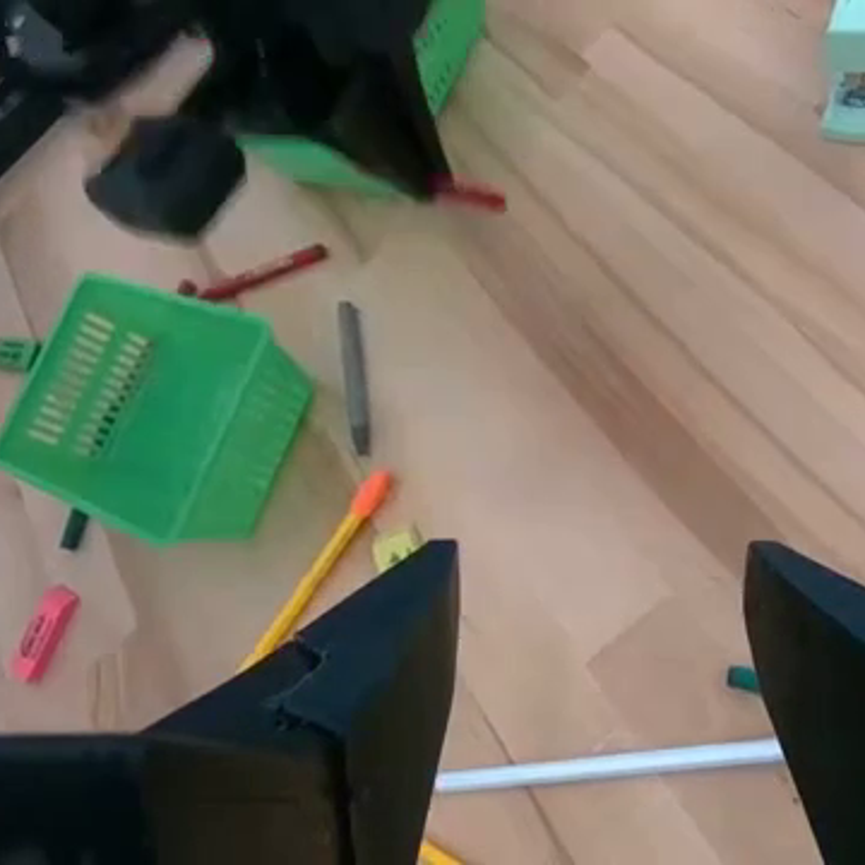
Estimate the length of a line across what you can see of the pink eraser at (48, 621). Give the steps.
Physical span ≈ 5.2 cm
Opposite edges: (21, 677), (66, 587)
Span in pixels = √((66 − 21)² + (677 − 587)²) = 101 px
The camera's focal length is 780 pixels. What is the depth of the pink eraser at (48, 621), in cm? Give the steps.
Depth = focal length × physical span / span in pixels = 780 × 5.2 / 101 = 40.2 cm
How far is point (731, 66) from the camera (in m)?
0.37
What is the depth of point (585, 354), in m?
0.35
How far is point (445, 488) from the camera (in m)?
0.36
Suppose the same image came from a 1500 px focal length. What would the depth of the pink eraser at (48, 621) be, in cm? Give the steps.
Depth = focal length × physical span / span in pixels = 1500 × 5.2 / 101 = 77.2 cm
